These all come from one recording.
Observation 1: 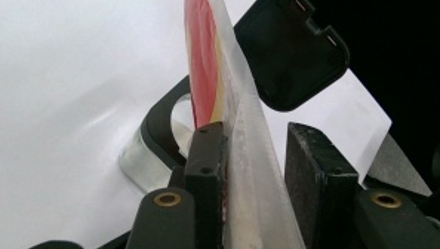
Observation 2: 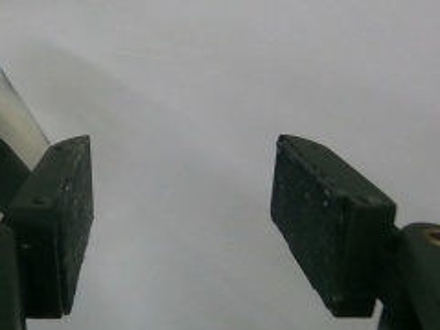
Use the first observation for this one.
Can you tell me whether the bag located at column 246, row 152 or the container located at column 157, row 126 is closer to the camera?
bag
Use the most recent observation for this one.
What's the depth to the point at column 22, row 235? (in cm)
6.7
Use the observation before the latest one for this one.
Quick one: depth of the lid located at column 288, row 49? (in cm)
21.4
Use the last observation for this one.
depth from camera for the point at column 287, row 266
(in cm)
16.2
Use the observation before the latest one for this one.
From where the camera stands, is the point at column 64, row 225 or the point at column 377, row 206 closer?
point at column 377, row 206
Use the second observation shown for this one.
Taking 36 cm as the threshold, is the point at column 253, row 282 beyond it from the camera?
no
